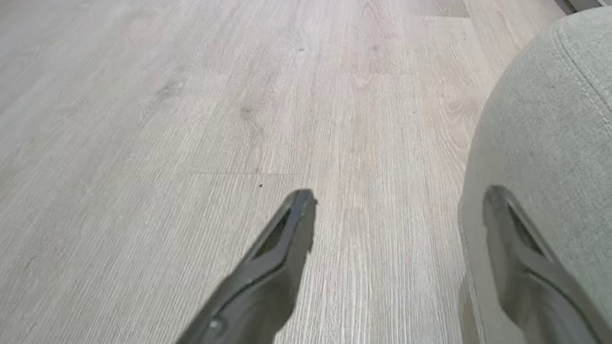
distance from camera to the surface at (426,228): 59.4 centimeters.
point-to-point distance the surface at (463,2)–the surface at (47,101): 103.0 centimeters.
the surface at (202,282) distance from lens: 57.8 centimeters.
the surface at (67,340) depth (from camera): 54.5 centimeters.
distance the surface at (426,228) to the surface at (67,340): 44.2 centimeters.
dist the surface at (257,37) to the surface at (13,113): 48.9 centimeters.
